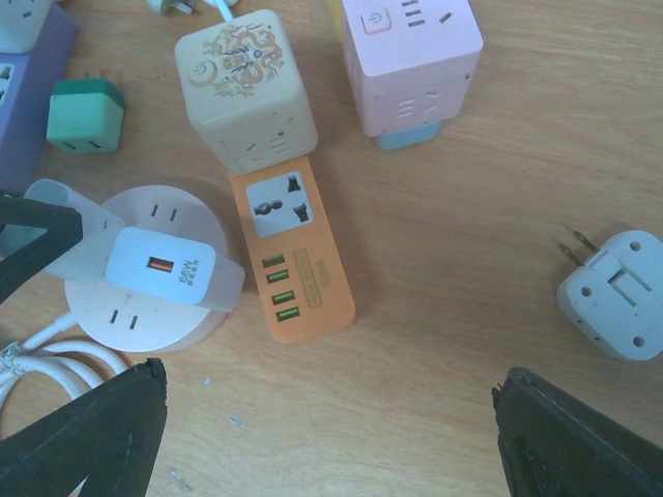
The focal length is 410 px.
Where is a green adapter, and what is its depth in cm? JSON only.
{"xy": [86, 114], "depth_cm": 27.0}
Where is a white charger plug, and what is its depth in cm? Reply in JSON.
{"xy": [611, 297], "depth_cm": 22.4}
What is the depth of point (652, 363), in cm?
22.8
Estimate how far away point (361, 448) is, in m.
0.23
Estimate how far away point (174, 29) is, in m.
0.31
